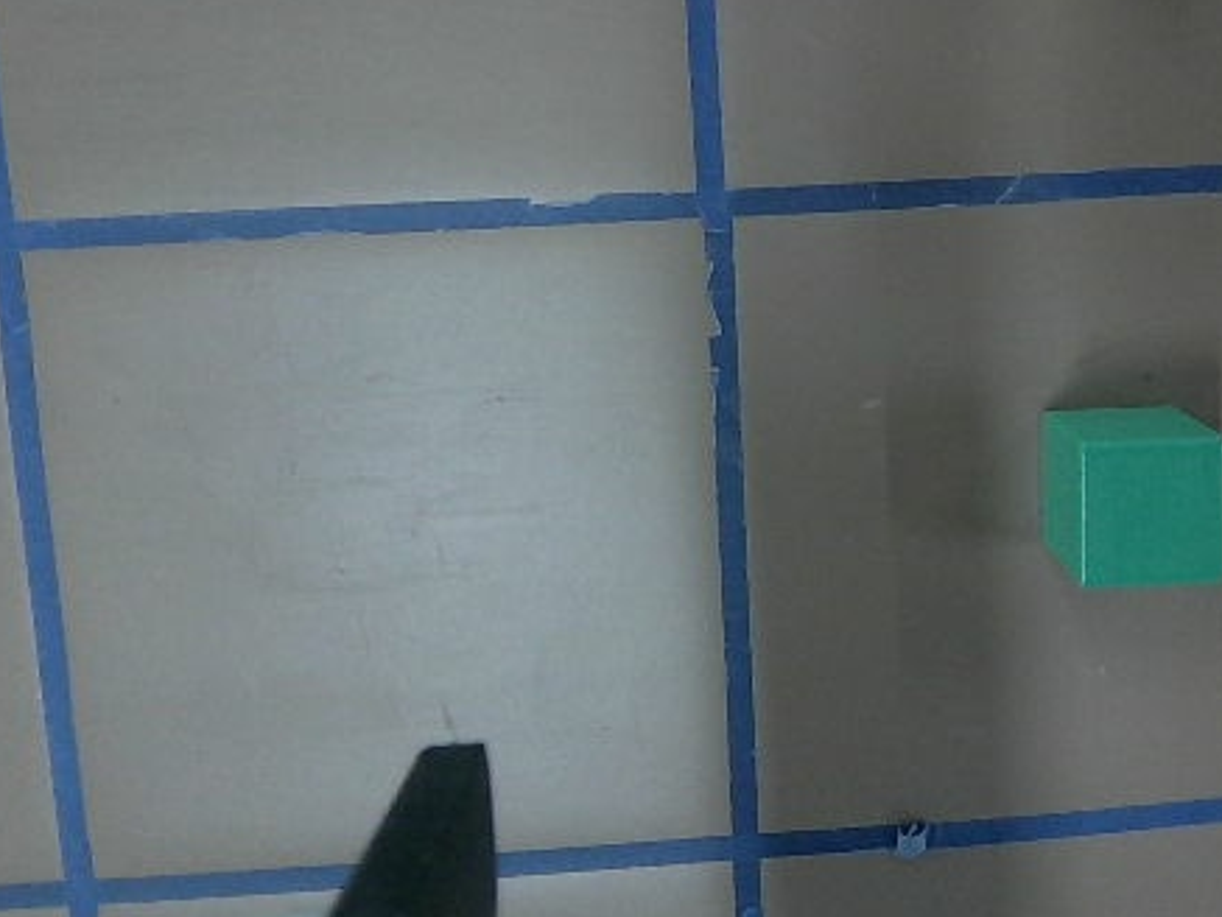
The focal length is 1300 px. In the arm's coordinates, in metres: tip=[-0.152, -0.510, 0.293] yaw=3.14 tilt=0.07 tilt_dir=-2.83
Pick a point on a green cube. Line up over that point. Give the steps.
Green cube: at (1133, 476)
Spot straight below the gripper: (762, 390)
Error right in the picture ≈ 0.116 m
Error up in the picture ≈ -0.025 m
Picture right, in the arm's axes = (cos(yaw), sin(yaw)) = (cos(3.14), sin(3.14)) = (-1.000, 0.002)
Picture up, in the arm's axes = (-sin(yaw), cos(yaw)) = (-0.002, -1.000)
Move = error right · picture right + error up · picture up = 0.116 · (-1.000, 0.002) + (-0.025) · (-0.002, -1.000) = (-0.116, 0.025) m
Goal = tip + move = (-0.152, -0.510) + (-0.116, 0.025) = (-0.268, -0.485) m
Distance to move = √((-0.116)² + 0.025²) = 0.119 m
Already lined up (within 0.02 m)? 0.119 ≥ 0.02, so no
